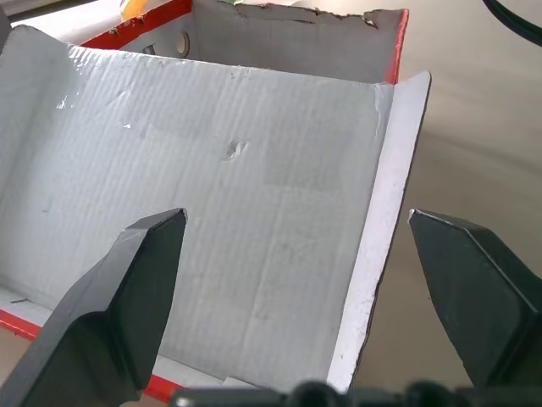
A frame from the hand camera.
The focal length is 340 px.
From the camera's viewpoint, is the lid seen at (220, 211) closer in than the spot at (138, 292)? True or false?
false
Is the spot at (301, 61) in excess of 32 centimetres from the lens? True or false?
false
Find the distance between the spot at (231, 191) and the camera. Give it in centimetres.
12.4 centimetres
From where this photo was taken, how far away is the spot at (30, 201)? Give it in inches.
5.6 inches
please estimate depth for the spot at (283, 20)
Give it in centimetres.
22.0 centimetres
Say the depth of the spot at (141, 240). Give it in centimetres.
7.1 centimetres
